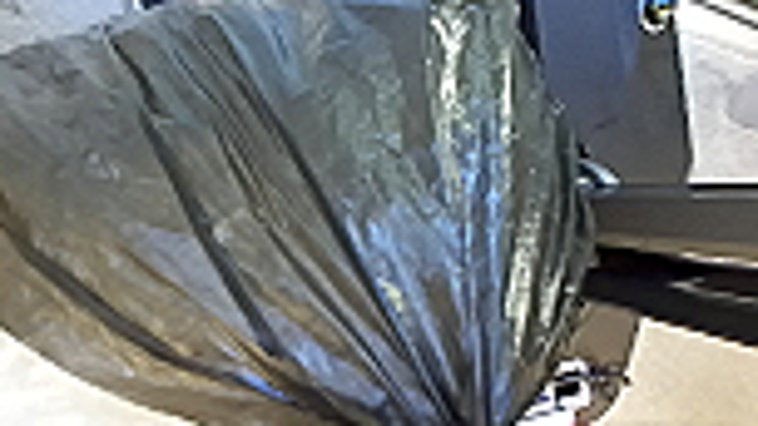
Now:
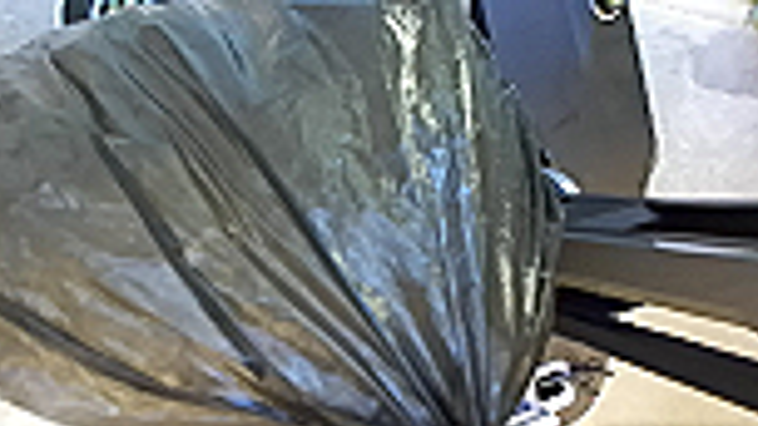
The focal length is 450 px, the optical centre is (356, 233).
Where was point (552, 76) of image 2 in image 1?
[595, 81]
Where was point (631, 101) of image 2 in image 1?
[671, 116]
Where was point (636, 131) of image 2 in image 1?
[674, 142]
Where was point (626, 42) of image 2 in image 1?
[670, 56]
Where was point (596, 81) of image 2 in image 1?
[638, 91]
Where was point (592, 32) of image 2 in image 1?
[636, 43]
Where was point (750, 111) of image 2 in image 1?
out of view
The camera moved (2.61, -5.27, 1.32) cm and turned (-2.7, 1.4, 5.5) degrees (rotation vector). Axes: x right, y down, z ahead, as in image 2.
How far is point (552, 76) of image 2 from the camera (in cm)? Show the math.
Same point in image 1: (595, 81)
Lens distortion: small
Corrected for the turn = (595, 81) rotated by (2.7, -1.4, -5.5) degrees = (569, 37)
Shift in y = 37 − 76 = -39 px
Pixels from centre = 37 − 233 = -196 px
Depth = (focal length × move down − pixels from centre × move ahead) / shift = (450 × (-5.27) − (-196) × 1.32) / (-39) = (-2371.5 − (-258.72)) / (-39) = -2112.78 / (-39) = 54.2 cm
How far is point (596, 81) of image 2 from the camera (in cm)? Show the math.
Same point in image 1: (638, 91)
Lens distortion: small
Corrected for the turn = (638, 91) rotated by (2.7, -1.4, -5.5) degrees = (612, 43)
Shift in y = 43 − 81 = -38 px
Pixels from centre = 43 − 233 = -190 px
Depth = (focal length × move down − pixels from centre × move ahead) / shift = (450 × (-5.27) − (-190) × 1.32) / (-38) = (-2371.5 − (-250.8)) / (-38) = -2120.7 / (-38) = 55.8 cm
